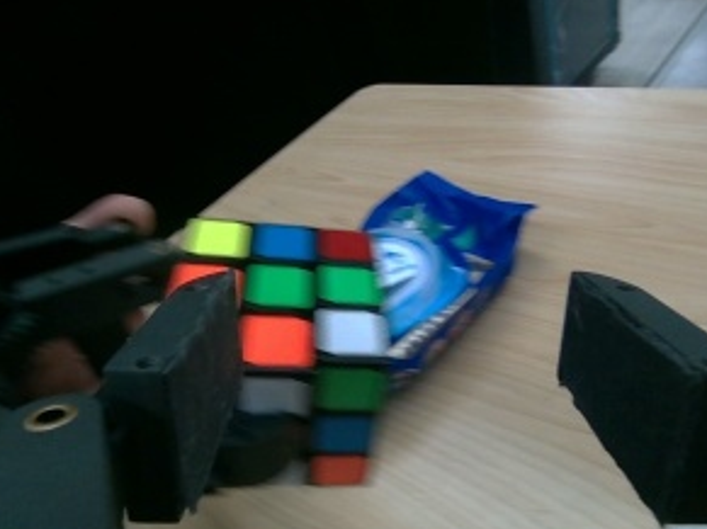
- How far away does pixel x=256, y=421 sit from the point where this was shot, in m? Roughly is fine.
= 0.13
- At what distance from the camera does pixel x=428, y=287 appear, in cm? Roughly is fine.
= 32
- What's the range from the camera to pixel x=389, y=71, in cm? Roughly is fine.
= 139
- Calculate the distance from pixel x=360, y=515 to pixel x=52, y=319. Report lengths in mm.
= 170
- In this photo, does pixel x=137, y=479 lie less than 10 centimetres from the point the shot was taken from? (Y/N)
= Y.
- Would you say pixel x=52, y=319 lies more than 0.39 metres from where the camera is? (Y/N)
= N.
